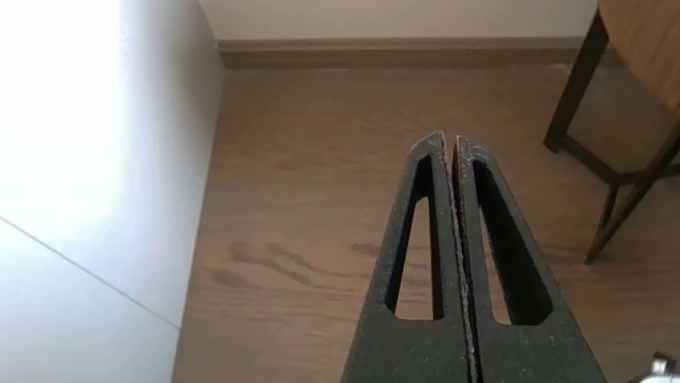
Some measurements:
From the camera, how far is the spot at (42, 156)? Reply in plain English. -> Its depth is about 60.0 centimetres.
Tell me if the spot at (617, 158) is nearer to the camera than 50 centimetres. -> No
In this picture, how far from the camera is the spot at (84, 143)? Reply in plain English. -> 67.7 centimetres from the camera.
